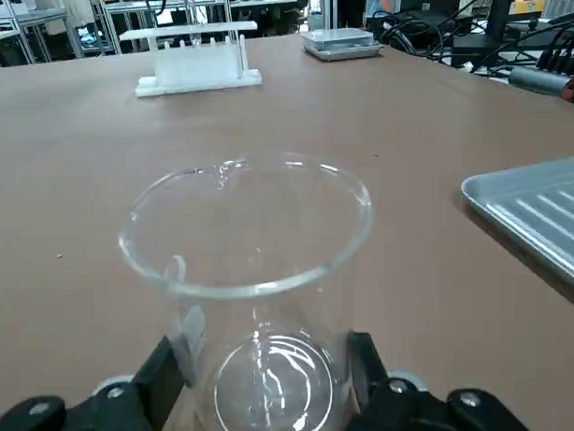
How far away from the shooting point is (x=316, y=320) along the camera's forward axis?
7.48 inches

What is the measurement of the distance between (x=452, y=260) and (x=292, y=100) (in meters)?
0.40

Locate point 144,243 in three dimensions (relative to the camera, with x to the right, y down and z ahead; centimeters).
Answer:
(-5.9, 1.2, 15.1)

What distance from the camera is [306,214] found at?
19.4cm

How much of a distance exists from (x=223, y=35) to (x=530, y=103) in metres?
0.51

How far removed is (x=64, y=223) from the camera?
0.988 ft

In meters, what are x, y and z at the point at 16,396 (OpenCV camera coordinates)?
(-0.129, 0.086, 0.173)

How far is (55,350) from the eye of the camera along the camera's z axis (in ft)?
0.64

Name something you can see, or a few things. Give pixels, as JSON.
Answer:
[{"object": "beaker", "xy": [248, 279]}]

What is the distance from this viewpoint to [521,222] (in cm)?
25.7

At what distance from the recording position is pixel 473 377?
0.17 m

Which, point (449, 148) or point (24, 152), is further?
point (24, 152)

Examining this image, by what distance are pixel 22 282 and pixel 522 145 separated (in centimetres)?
45.4

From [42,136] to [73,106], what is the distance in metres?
0.16

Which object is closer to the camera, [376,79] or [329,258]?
[329,258]

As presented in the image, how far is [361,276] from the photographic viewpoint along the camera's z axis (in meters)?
0.23

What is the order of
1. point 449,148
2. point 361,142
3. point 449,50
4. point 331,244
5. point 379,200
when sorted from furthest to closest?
point 449,50 → point 361,142 → point 449,148 → point 379,200 → point 331,244

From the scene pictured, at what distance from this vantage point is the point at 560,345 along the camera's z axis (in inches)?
6.89
